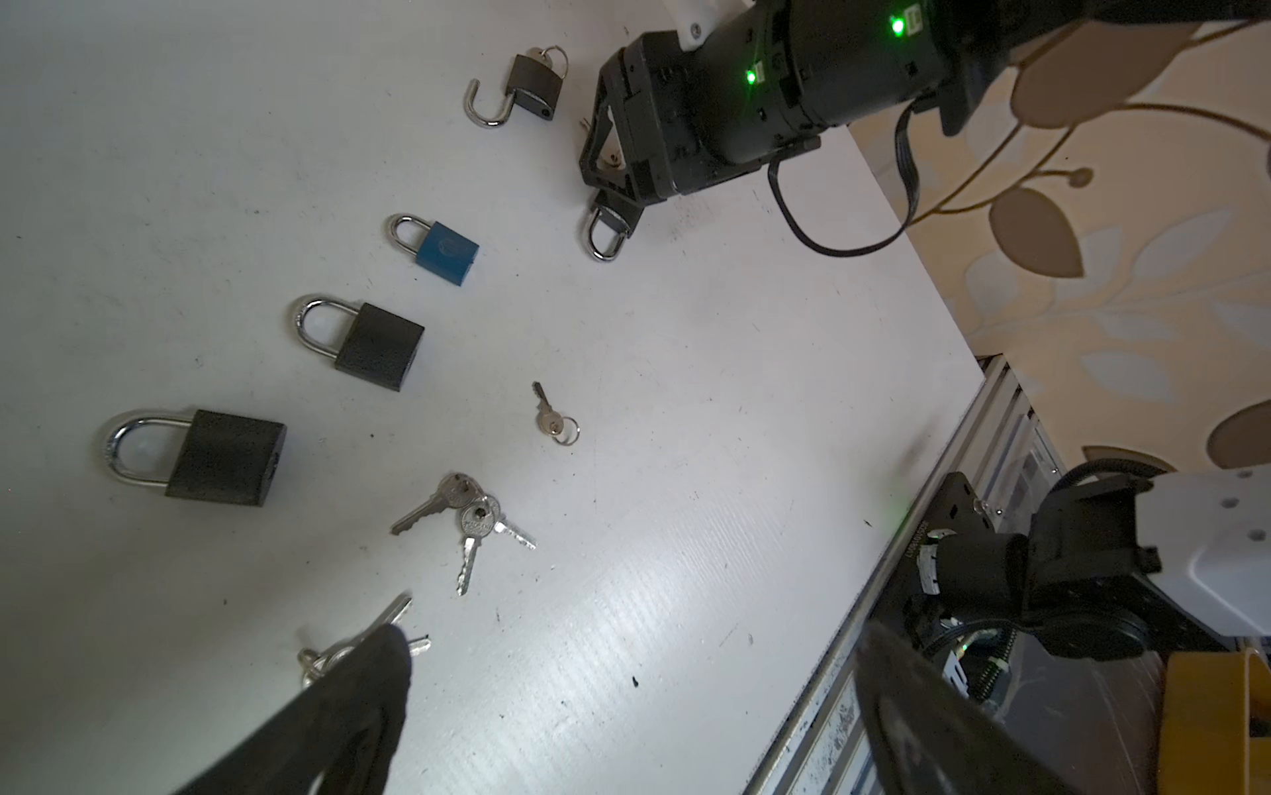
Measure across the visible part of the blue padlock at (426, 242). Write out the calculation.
Actual span ≈ 4.7 cm
Opposite edges: (387, 222), (470, 266)
Span in pixels = √((470 − 387)² + (266 − 222)²) = 94 px
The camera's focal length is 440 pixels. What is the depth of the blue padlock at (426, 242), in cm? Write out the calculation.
Depth = focal length × actual span ÷ span in pixels = 440 × 4.7 ÷ 94 = 22.0 cm
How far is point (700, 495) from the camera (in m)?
0.283
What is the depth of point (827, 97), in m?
0.175
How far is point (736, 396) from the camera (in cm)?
31.8
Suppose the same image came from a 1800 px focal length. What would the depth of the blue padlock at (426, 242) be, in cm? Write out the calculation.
Depth = focal length × actual span ÷ span in pixels = 1800 × 4.7 ÷ 94 = 90.0 cm
